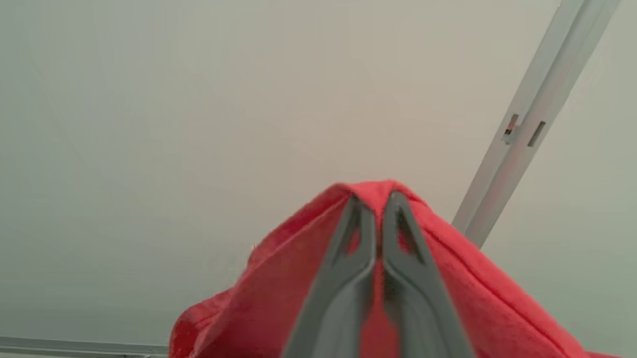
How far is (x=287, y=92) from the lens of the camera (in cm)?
41.6

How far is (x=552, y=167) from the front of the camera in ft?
1.647

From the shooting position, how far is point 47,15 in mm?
366

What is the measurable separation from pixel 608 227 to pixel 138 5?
0.669 m

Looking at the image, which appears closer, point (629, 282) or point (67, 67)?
point (67, 67)

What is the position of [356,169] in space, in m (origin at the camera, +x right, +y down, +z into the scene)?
(0.045, -0.011, 0.466)

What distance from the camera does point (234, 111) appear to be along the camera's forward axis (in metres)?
0.420

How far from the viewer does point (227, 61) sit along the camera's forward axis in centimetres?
39.7

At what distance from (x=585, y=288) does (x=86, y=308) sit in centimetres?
73.9

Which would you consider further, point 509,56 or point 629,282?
point 629,282

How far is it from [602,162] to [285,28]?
1.476ft

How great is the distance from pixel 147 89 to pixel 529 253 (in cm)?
54.6

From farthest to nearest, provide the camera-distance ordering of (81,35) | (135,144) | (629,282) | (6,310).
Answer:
(629,282) > (6,310) > (135,144) > (81,35)

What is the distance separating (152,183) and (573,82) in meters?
0.498

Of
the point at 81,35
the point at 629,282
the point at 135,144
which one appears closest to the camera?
the point at 81,35

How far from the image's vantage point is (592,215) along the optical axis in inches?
21.49

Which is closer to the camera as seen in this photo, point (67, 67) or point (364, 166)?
point (67, 67)

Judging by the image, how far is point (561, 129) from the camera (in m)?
0.477

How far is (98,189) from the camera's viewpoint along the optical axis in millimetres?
445

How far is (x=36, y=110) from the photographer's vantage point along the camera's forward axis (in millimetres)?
402

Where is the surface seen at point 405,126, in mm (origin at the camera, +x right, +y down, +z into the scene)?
(99, -60, 446)

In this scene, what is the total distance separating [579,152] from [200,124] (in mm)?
472

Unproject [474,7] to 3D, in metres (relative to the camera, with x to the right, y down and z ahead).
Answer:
(0.159, -0.176, 0.394)
